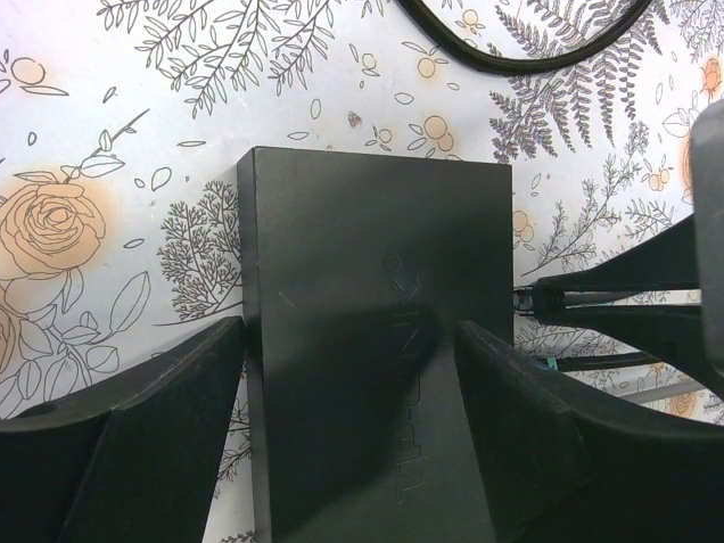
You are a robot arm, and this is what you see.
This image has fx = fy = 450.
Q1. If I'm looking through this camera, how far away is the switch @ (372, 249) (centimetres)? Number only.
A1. 14.5

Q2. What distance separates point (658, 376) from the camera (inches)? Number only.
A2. 10.2

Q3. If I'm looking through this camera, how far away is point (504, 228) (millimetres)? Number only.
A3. 169

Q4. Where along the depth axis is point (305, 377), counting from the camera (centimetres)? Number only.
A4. 13.5

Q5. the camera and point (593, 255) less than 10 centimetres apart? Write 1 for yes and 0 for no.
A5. 0

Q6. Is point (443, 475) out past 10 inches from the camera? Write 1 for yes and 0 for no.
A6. 0

